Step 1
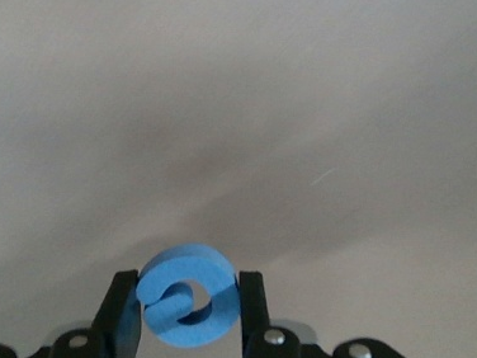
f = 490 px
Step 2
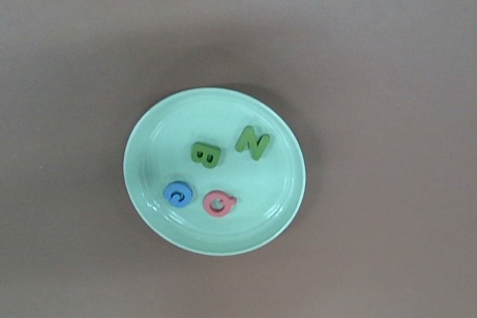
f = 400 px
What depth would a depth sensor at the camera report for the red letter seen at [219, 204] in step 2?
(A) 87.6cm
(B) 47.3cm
B
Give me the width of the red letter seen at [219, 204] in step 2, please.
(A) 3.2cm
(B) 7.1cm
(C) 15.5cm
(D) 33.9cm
A
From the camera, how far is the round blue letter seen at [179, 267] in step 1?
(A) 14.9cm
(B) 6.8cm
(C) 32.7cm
A
